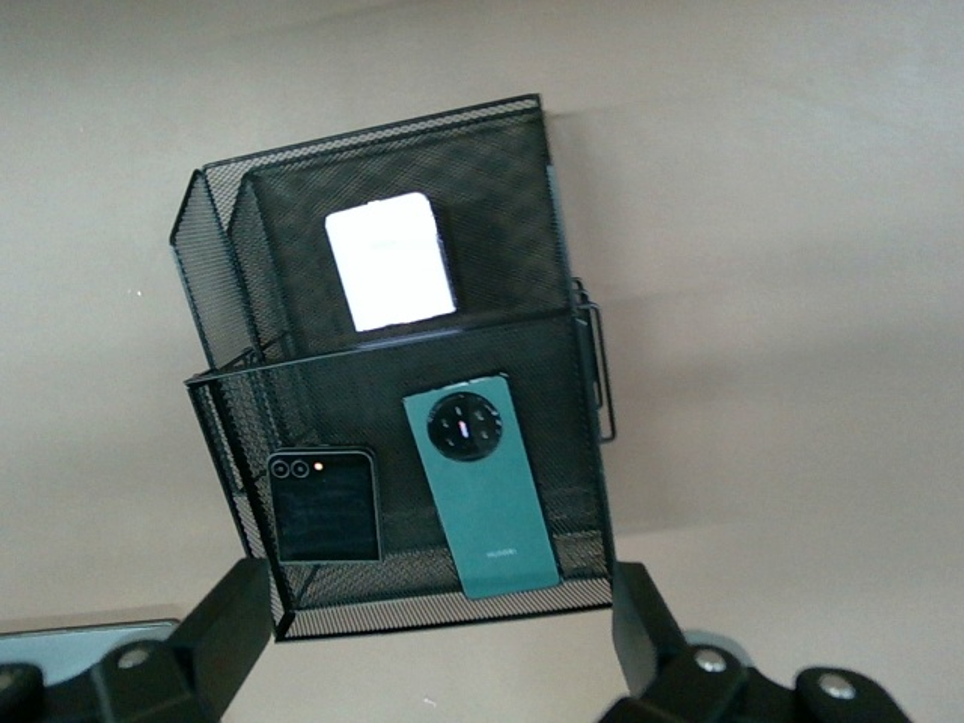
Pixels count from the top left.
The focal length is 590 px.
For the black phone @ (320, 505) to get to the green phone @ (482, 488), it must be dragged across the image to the right.
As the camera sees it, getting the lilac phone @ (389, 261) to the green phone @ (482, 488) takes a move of 7 cm right, 15 cm down and 3 cm back.
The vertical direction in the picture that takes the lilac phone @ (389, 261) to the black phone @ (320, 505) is down.
